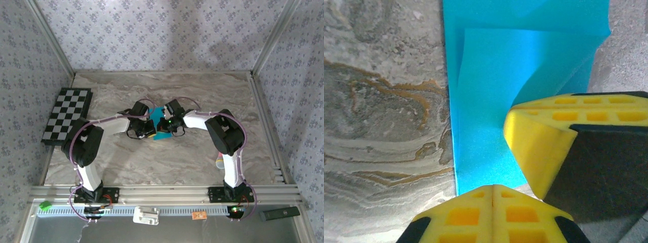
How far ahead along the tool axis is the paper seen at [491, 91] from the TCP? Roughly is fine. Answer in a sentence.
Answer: The paper seen at [491, 91] lies ahead of the gripper tips, along the gripper axis, by 0.02 m.
